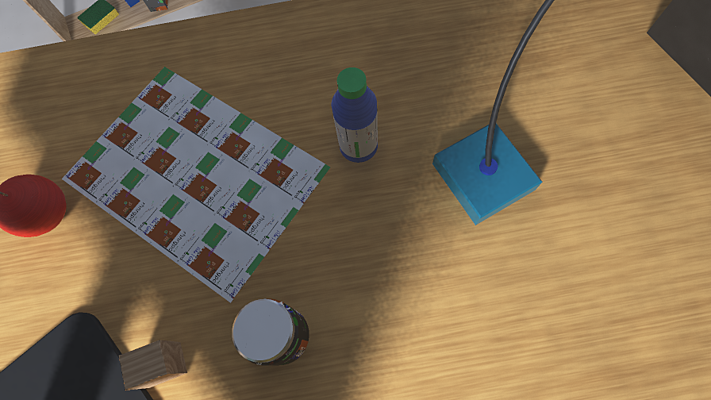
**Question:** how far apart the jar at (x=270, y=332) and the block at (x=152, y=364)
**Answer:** ~0.141 m

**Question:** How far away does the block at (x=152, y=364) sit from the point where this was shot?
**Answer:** ~0.481 m

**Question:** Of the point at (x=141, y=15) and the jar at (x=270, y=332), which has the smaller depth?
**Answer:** The jar at (x=270, y=332)

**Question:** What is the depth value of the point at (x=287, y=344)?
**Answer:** ~0.441 m

